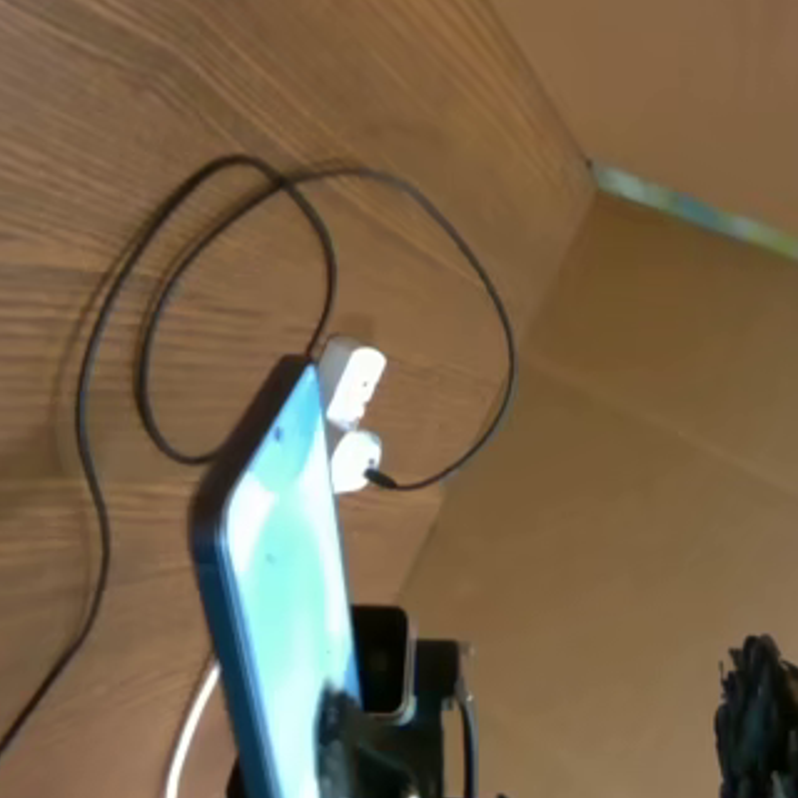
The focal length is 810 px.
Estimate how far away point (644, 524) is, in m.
0.878
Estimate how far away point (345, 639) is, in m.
0.239
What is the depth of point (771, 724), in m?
0.088
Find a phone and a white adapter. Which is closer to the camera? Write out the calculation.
Phone: at (263, 517), depth ≈ 17.1 cm
White adapter: at (350, 367), depth ≈ 59.3 cm
Compare the depths: 17.1 < 59.3
Answer: phone
